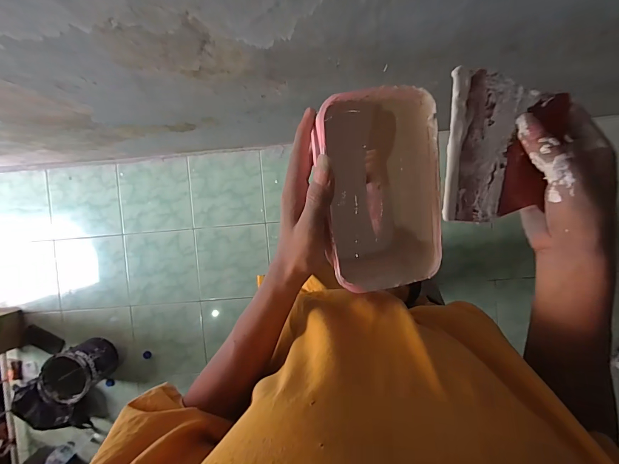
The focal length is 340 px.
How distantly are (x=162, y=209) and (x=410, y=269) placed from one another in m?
1.261

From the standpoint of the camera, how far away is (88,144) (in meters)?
1.170

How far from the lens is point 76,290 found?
1410 mm

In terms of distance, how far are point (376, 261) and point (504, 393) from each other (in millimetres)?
172

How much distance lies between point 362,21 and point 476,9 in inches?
7.21

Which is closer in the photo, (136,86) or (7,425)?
(136,86)

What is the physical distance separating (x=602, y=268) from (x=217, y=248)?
127.0cm

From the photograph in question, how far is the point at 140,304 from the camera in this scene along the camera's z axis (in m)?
1.427

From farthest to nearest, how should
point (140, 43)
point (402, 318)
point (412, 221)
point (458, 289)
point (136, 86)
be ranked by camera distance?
1. point (458, 289)
2. point (136, 86)
3. point (140, 43)
4. point (412, 221)
5. point (402, 318)

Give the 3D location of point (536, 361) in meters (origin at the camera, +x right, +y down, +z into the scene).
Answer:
(0.230, 0.132, 0.347)

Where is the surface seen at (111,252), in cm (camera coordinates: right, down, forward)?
(-81.6, 8.3, 140.3)

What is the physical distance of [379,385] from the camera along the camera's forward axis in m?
0.245

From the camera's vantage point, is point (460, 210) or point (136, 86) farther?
point (136, 86)

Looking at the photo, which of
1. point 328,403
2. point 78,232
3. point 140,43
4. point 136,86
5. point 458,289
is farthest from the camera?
point 78,232

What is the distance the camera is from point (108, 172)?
1390 millimetres

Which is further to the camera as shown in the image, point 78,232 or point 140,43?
point 78,232

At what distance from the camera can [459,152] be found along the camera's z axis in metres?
0.284

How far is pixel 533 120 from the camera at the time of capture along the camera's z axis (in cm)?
28.4

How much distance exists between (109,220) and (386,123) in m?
1.382

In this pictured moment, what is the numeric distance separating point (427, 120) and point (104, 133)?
42.33 inches

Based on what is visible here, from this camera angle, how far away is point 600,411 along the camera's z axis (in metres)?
0.320

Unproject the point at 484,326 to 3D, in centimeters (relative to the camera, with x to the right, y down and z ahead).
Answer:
(18.4, 9.9, 35.9)

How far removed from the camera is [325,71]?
734 millimetres
